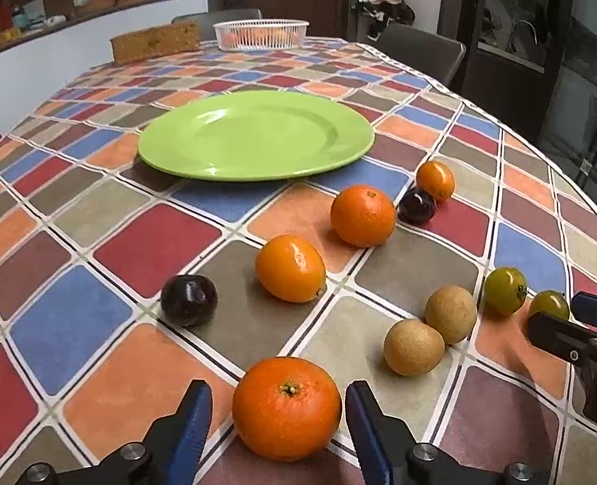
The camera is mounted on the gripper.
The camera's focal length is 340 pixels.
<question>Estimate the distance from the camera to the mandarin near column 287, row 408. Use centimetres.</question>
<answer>Around 10 centimetres</answer>
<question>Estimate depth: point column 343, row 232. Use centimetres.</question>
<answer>Around 20 centimetres</answer>
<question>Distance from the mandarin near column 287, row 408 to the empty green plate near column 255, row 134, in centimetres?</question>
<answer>Around 28 centimetres</answer>
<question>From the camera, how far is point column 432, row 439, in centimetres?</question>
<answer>Around 12 centimetres</answer>
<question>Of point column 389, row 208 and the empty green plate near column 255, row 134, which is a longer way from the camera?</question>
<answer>The empty green plate near column 255, row 134</answer>
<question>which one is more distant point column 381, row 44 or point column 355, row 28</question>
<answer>Point column 355, row 28</answer>
